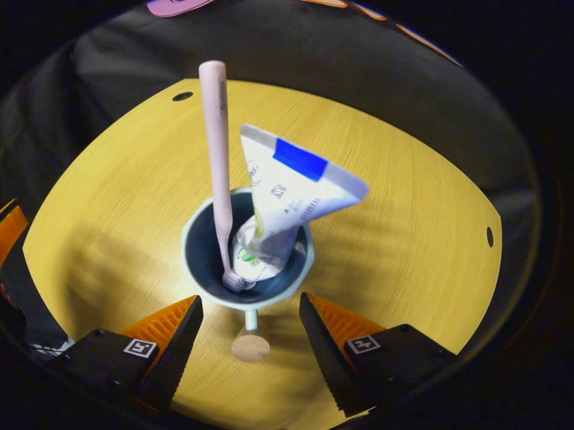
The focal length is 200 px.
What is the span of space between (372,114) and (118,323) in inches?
27.31

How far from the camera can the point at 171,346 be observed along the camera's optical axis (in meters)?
0.061

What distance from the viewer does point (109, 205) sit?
219 mm

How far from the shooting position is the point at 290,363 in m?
0.168

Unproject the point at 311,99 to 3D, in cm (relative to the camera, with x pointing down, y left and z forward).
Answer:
(-31.3, -7.5, 38.3)

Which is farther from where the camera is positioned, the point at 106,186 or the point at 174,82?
the point at 174,82

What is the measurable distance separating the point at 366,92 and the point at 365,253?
0.408m

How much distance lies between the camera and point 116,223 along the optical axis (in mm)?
210

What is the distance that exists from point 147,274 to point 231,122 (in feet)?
1.085

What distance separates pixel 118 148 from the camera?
270 mm

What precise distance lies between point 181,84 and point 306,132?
0.458 meters

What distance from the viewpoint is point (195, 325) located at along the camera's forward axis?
0.337 ft

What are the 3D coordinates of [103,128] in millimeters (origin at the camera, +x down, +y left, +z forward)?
(-518, 868, 514)

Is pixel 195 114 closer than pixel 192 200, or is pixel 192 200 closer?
pixel 192 200

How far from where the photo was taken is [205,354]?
0.159m

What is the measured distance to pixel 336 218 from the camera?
0.834 ft

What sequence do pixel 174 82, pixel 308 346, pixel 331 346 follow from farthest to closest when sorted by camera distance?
1. pixel 174 82
2. pixel 308 346
3. pixel 331 346

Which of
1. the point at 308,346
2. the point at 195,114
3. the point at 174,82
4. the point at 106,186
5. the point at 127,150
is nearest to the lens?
the point at 308,346

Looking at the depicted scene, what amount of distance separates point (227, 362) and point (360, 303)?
0.607ft

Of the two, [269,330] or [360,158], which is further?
[360,158]

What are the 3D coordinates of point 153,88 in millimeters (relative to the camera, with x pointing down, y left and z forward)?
(-539, 444, 415)

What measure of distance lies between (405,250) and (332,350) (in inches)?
9.23

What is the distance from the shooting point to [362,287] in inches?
8.63
